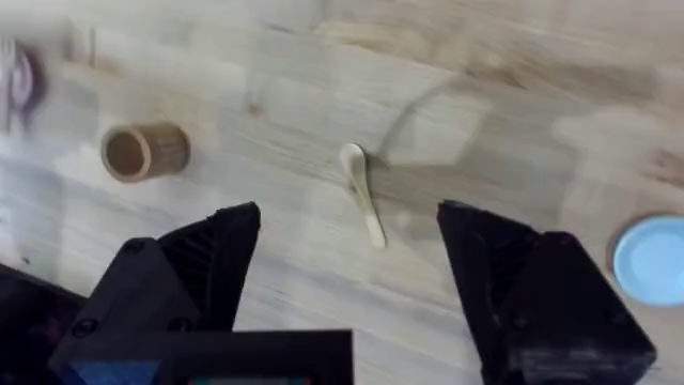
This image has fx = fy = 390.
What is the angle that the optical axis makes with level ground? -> 73°.
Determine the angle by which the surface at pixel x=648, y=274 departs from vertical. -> 89°.
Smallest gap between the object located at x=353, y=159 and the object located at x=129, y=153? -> 17 centimeters.
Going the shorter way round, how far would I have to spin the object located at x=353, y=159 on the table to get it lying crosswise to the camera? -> 74°.
